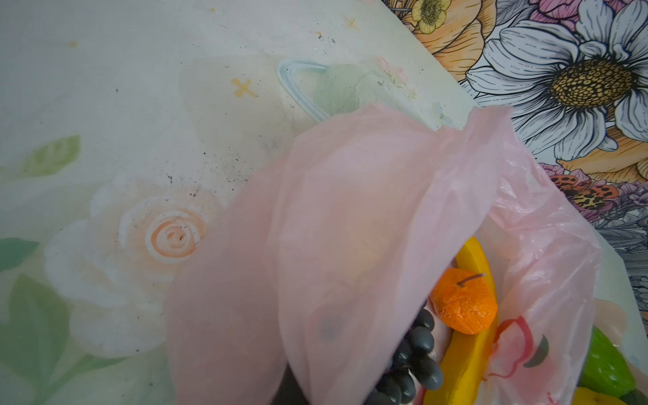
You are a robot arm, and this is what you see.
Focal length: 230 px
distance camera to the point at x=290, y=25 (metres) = 0.265
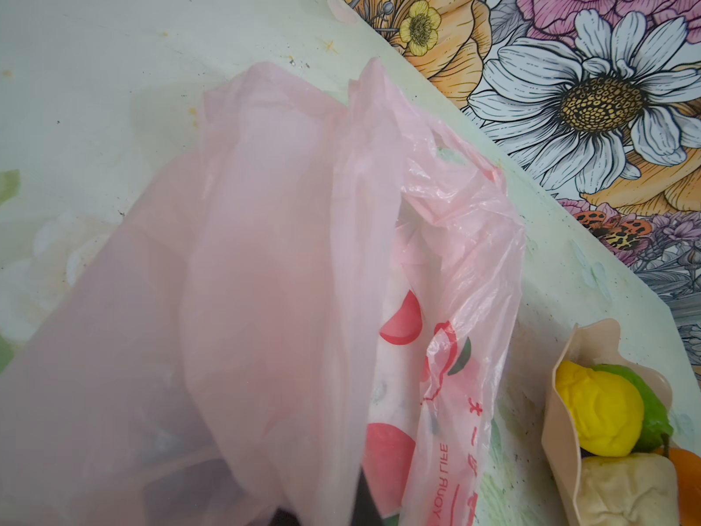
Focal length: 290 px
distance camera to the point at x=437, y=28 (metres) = 0.430
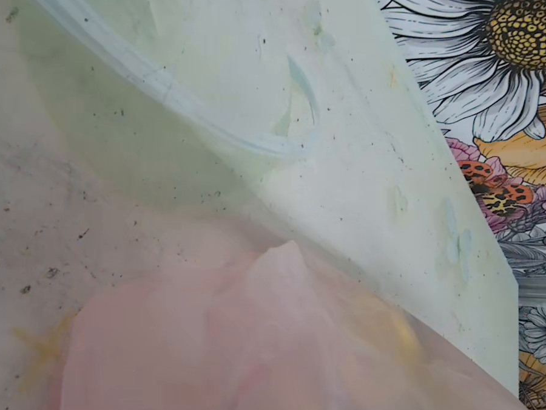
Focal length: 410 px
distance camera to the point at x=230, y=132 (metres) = 0.260
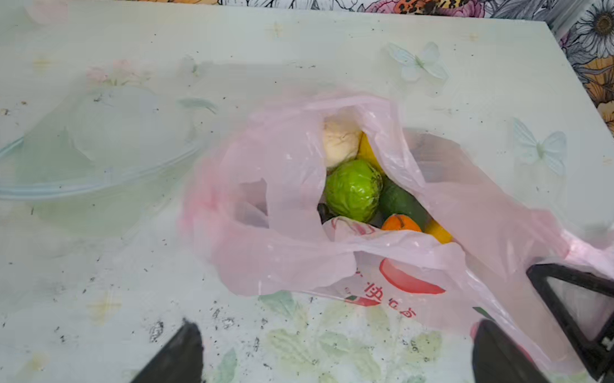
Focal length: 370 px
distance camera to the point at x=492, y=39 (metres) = 0.672
